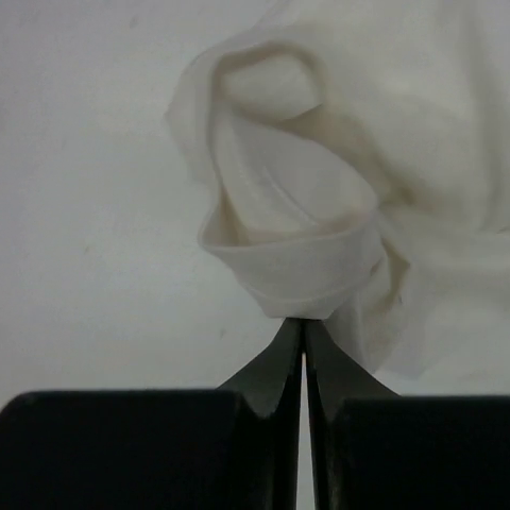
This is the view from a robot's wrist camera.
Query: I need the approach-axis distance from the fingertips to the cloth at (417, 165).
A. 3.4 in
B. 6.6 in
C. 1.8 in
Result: A. 3.4 in
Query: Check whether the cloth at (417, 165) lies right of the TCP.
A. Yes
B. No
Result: A. Yes
